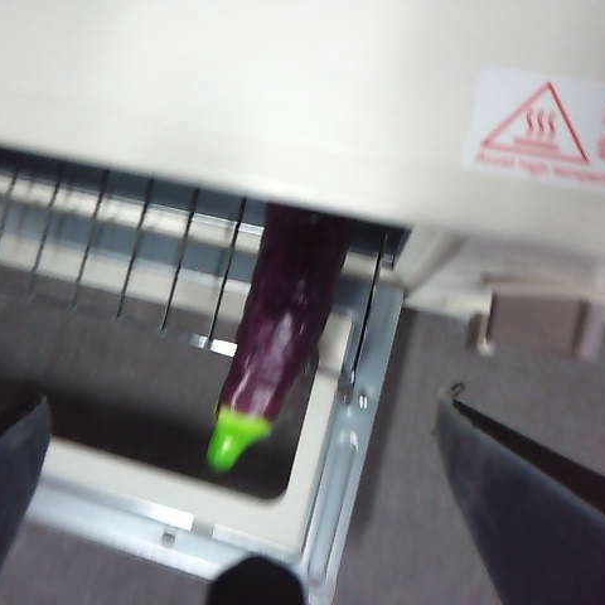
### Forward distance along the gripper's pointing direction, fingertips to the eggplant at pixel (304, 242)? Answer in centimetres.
9.9

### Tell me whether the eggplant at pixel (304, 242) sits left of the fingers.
Nope

